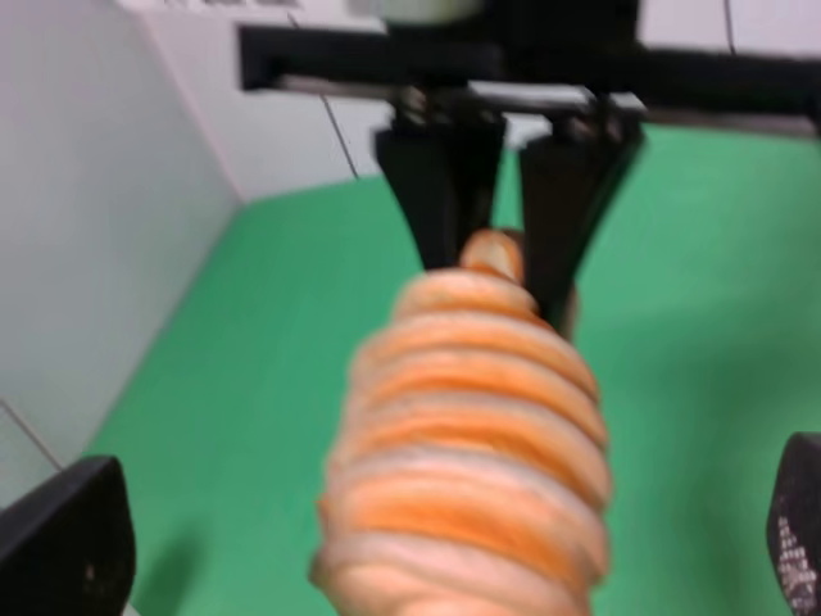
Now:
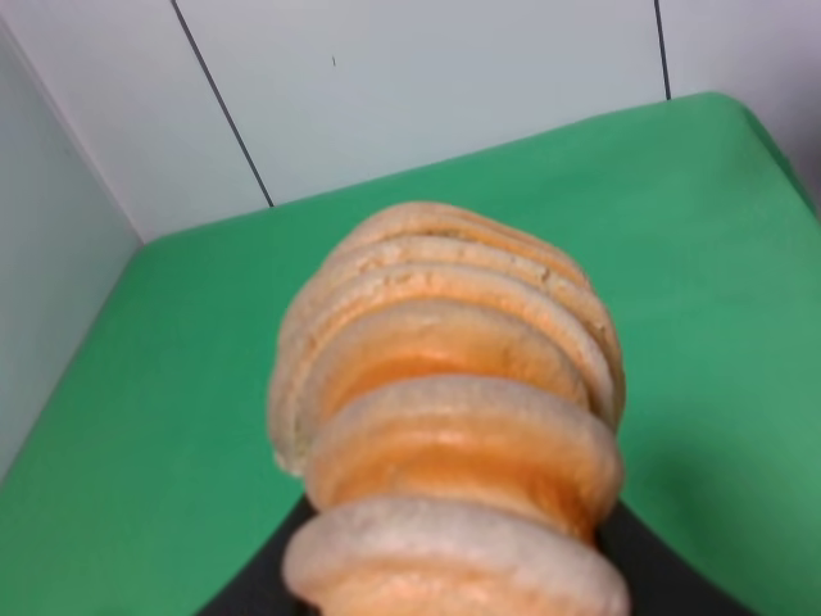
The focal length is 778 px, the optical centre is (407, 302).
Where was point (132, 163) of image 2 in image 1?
[239, 130]
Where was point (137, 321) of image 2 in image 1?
[232, 270]
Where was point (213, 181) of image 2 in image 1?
[307, 152]
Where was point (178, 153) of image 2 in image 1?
[279, 124]
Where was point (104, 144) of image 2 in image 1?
[216, 112]
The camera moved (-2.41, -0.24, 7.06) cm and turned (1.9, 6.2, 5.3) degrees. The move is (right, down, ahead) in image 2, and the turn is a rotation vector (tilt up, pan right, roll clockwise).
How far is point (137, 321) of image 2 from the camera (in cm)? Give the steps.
Same point in image 1: (232, 270)
Lens distortion: small
With the camera's turn undone = (232, 270) rotated by (-1.9, -6.2, -5.3) degrees = (140, 316)
Disparity in y = 316 - 321 = -5 px, too small to triangulate
Depth: about 60.7 cm
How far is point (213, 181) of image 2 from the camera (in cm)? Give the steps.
Same point in image 1: (307, 152)
Lens distortion: small
With the camera's turn undone = (307, 152) rotated by (-1.9, -6.2, -5.3) degrees = (208, 190)
Disparity in y = 190 - 181 = 9 px, too small to triangulate
Depth: about 71.5 cm
